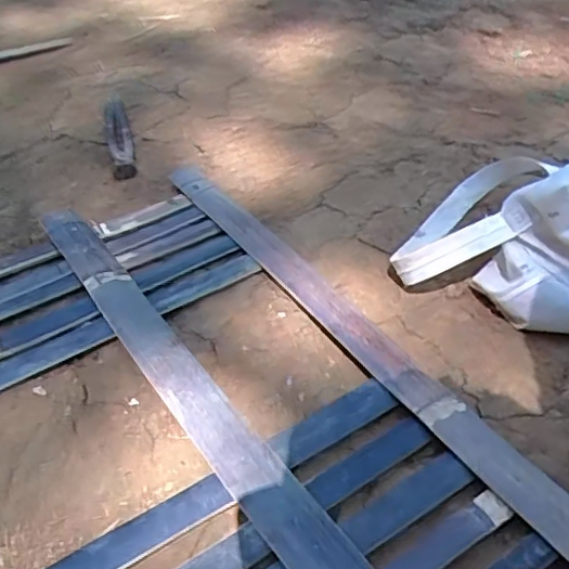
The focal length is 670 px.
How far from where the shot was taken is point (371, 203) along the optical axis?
0.794m

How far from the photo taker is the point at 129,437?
55.0 centimetres

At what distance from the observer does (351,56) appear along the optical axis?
1085 millimetres

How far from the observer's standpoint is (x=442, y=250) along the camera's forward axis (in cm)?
64.5

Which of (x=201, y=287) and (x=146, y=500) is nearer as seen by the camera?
(x=146, y=500)

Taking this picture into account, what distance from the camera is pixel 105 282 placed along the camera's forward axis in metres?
0.666

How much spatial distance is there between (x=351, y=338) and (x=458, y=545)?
20.3 cm

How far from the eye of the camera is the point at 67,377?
1.977 feet

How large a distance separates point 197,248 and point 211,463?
0.956 ft

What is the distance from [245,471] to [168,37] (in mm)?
946

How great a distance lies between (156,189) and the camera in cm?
83.2

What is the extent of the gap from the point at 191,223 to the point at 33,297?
0.195 meters

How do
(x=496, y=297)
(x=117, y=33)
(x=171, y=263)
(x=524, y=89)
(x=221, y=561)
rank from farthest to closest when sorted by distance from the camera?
(x=117, y=33)
(x=524, y=89)
(x=171, y=263)
(x=496, y=297)
(x=221, y=561)

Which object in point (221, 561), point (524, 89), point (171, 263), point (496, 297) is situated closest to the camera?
point (221, 561)

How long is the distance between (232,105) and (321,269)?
15.98 inches

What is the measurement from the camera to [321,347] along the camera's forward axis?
2.060 feet

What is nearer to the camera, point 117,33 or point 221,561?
point 221,561

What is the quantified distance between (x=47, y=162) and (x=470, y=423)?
0.664 metres

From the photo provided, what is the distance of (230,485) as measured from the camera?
0.492m

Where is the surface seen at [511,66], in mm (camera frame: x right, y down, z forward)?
(351, -338, 1054)

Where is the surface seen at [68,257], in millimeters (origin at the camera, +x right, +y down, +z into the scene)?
(-230, -29, 704)

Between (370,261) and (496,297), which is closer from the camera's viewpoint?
(496,297)

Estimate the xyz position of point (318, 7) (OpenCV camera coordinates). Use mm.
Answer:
(63, -525, 1279)
